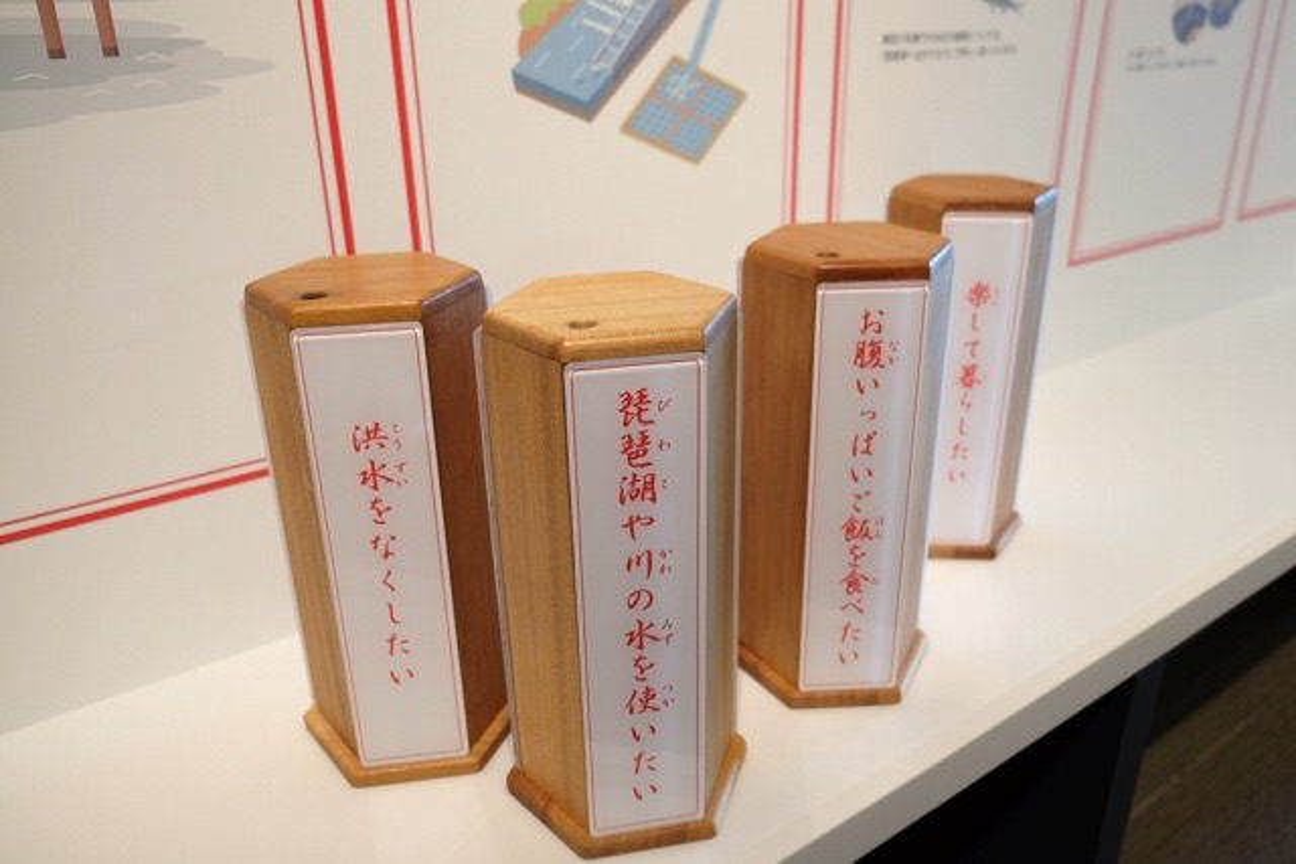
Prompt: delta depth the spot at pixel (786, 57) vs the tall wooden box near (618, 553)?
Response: The gap is 31.2 cm.

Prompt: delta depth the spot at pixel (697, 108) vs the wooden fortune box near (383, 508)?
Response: The gap is 24.5 cm.

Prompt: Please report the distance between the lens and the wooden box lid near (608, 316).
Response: The camera is 58.2 cm from the wooden box lid near (608, 316).

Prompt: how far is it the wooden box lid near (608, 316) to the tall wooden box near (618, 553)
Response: Roughly 10.1 cm.

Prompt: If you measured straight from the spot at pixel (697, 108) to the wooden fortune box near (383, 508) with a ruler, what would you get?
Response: The distance is about 37.4 cm.

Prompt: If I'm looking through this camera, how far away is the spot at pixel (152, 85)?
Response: The depth is 68.3 cm.

